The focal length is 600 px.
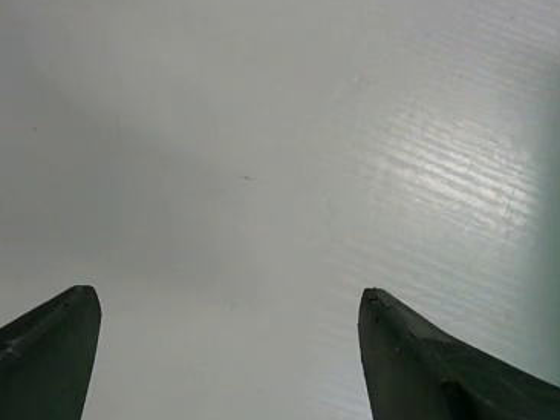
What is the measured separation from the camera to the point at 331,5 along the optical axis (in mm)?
248

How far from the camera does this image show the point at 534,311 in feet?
0.885

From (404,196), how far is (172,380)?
0.134m

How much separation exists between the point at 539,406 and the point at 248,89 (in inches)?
7.78

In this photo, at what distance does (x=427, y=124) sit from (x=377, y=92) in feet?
0.083

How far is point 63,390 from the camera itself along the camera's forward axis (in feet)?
0.393

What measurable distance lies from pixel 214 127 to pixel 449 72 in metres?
0.100

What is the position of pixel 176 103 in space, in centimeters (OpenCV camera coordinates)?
(-4.4, -4.5, 25.3)

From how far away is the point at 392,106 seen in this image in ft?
0.835

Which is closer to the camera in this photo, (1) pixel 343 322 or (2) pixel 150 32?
(2) pixel 150 32

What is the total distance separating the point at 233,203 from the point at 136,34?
0.081 m

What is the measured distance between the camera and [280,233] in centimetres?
26.2

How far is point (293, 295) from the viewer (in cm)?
26.7

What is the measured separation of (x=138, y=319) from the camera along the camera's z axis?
0.267 metres

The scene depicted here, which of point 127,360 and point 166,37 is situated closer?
point 166,37

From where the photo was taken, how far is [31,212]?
0.259 m

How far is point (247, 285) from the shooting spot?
266 millimetres

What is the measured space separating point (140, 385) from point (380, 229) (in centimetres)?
13.1

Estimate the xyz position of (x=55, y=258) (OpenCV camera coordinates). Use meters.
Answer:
(-0.101, 0.022, 0.262)

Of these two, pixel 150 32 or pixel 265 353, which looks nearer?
pixel 150 32

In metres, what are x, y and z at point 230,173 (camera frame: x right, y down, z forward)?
(-0.022, -0.015, 0.258)
